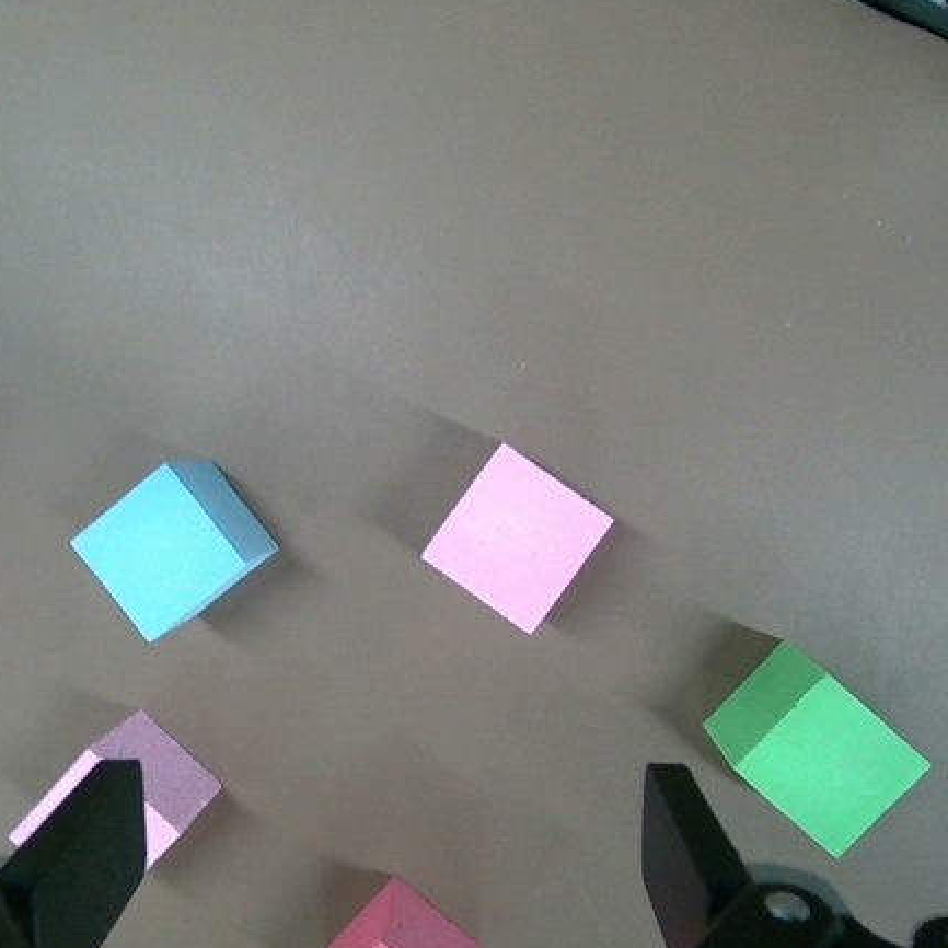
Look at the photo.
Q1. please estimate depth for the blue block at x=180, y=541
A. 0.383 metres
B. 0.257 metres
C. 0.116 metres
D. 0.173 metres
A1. A. 0.383 metres

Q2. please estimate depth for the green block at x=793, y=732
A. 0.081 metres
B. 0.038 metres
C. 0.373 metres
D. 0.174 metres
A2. C. 0.373 metres

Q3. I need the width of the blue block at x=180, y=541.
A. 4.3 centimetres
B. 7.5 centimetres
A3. B. 7.5 centimetres

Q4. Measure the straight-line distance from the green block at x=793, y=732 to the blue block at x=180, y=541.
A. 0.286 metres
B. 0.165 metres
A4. A. 0.286 metres

